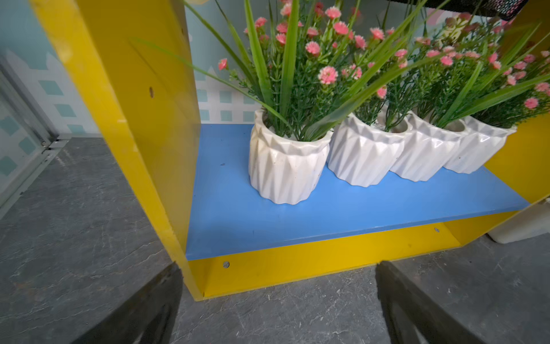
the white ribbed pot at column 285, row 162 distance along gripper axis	108 millimeters
